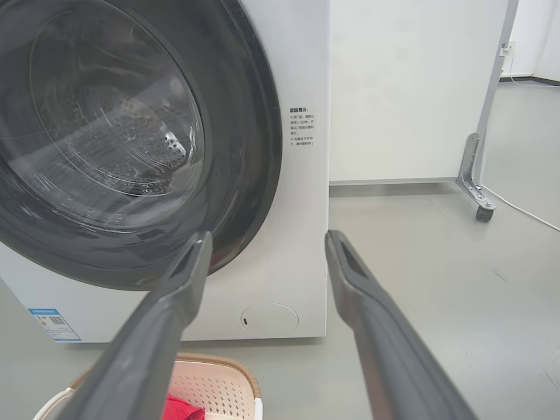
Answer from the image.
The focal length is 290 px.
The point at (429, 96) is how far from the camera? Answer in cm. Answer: 92.5 centimetres.
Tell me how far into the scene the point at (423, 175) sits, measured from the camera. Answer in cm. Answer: 104.5 centimetres.
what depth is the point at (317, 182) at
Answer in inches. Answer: 16.6 inches.
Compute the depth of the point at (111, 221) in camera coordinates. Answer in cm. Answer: 45.8 centimetres.
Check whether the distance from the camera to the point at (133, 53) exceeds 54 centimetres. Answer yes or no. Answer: No.
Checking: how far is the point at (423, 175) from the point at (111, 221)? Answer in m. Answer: 0.989 metres.
